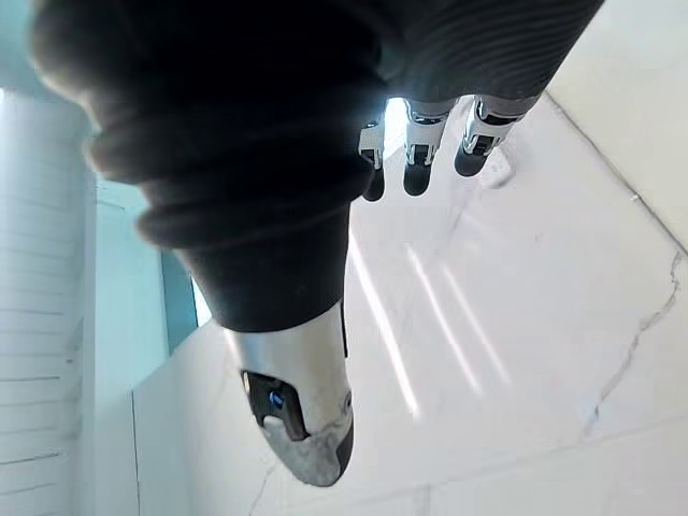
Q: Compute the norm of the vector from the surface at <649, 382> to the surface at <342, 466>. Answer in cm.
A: 60.9
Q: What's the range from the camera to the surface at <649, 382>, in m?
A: 0.467
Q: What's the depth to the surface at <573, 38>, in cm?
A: 6.1
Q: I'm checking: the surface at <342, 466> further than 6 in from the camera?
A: No.
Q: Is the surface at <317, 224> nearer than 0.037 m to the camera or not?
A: No.
